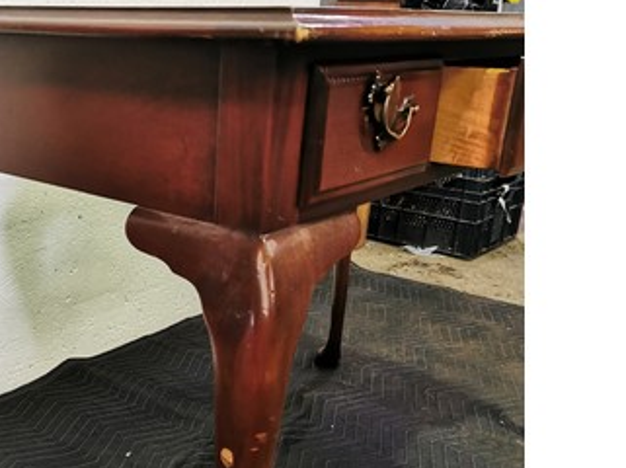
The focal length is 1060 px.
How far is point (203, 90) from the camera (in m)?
0.918
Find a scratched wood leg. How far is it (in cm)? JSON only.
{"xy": [244, 426], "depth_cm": 97.1}
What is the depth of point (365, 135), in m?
0.977
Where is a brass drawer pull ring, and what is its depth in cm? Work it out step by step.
Location: (389, 112)
Endpoints: (379, 73), (392, 141)
Apparent span = sqrt((392 - 379)^2 + (141 - 73)^2) = 69 px
True span ≈ 6.4 cm
Depth = focal length * true span / apparent span = 1060 * 6.4 / 69 = 98.3 cm
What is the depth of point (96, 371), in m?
2.229
